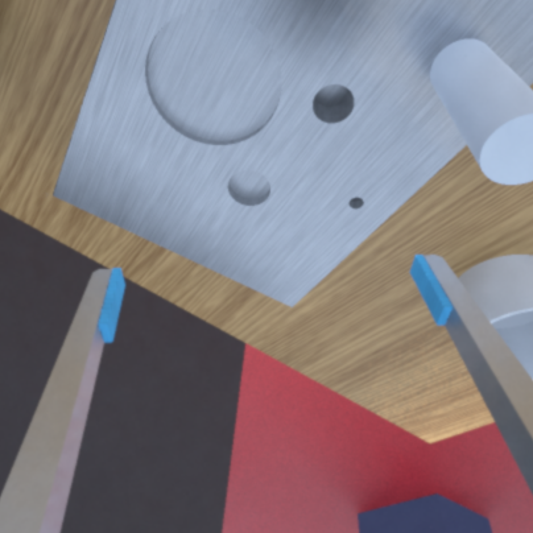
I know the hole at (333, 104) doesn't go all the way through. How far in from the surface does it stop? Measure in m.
0.016 meters

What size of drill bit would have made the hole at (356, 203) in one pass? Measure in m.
0.007 meters

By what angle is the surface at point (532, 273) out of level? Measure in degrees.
86°

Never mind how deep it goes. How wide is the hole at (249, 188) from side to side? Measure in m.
0.020 meters

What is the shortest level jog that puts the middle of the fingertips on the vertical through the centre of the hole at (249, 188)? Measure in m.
0.045 meters

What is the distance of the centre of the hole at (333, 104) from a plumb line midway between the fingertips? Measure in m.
0.019 meters

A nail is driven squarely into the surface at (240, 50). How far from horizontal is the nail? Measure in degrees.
90°

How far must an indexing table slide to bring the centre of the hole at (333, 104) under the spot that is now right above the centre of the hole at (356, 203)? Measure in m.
0.051 meters

